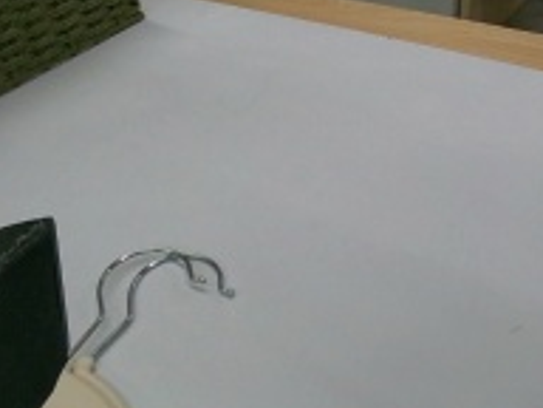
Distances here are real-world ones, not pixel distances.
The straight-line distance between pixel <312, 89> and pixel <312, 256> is 7 in.
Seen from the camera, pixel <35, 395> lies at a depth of 3 in.
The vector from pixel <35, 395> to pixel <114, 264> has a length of 10 in.
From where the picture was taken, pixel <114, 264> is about 13 in away.
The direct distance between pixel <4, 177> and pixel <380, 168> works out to 9 in.
